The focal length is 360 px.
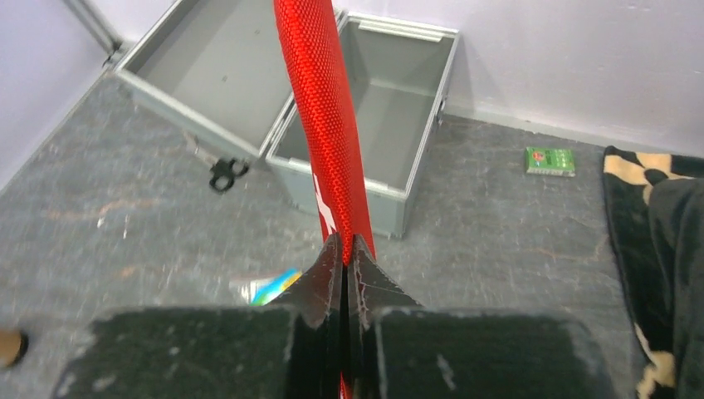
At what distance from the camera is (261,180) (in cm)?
51.5

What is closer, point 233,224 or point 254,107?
point 254,107

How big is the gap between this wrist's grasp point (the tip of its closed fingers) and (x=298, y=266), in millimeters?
316

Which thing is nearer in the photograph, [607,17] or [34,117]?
[607,17]

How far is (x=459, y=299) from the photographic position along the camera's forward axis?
1.369 feet

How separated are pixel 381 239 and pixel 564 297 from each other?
0.221 meters

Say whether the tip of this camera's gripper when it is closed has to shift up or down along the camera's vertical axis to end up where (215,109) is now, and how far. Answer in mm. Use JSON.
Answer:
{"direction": "up", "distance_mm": 121}

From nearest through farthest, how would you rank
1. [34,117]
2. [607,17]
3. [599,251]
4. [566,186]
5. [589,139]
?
[607,17], [599,251], [566,186], [589,139], [34,117]

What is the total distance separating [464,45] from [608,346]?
395 mm

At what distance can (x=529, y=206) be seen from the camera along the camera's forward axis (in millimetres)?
463

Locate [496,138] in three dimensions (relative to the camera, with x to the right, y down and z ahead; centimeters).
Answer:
(21.0, -9.0, 51.5)

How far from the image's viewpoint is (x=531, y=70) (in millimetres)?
471

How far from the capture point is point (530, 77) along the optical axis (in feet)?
1.579

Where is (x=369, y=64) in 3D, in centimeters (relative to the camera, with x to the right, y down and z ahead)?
(3.0, -20.8, 54.8)

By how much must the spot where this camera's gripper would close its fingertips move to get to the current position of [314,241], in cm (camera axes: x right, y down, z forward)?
(-4.5, 3.6, 31.6)

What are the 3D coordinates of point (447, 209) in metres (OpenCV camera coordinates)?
(0.128, 0.012, 0.470)

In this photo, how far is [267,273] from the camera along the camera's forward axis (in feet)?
1.481

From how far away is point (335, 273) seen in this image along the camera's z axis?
0.099 m

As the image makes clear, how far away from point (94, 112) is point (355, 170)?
667mm

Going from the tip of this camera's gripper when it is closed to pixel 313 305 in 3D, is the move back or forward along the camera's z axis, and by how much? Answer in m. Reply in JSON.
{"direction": "back", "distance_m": 0.072}

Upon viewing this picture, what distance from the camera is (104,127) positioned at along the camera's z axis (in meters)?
0.591

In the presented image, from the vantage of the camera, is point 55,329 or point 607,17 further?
point 55,329

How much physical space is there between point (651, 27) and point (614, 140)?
0.532ft

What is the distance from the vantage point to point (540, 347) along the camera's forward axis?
3.2cm

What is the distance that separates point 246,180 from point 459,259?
0.310 metres

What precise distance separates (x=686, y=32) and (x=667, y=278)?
0.262 meters

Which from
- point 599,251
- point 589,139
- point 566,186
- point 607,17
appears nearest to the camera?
point 607,17
